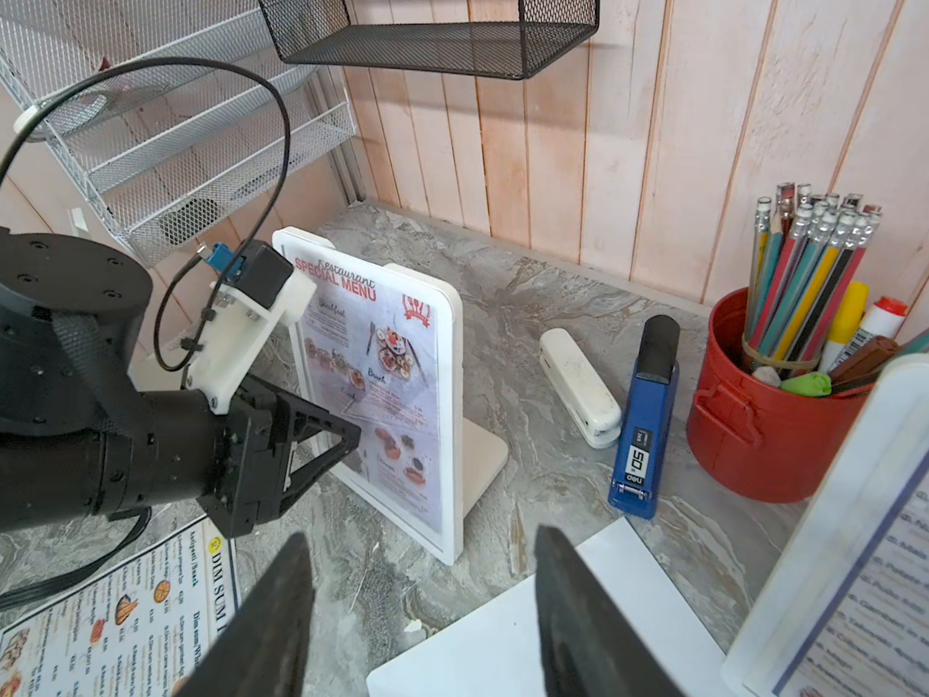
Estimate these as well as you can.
**What left-right shift would put the TCP in line with the menu holder near (x=455, y=430) (millimeters)? Roughly is fine. Use a full sentence.**
Measured sideways from the fingers, the position of the menu holder near (x=455, y=430) is 15 millimeters to the right.

**How far would the fingers have to move in a straight line to touch the red pencil pot near (x=753, y=430) (millimeters)? Roughly is fine. Use a full sentence.**
The Euclidean distance from the gripper fingertips to the red pencil pot near (x=753, y=430) is 296 millimeters.

**How far does the arm still need to advance before the fingertips are even with the menu holder near (x=455, y=430) (millimeters)? Roughly is fine. Use a full sentence.**
The menu holder near (x=455, y=430) lies ahead of the gripper tips, along the gripper axis, by 167 millimeters.

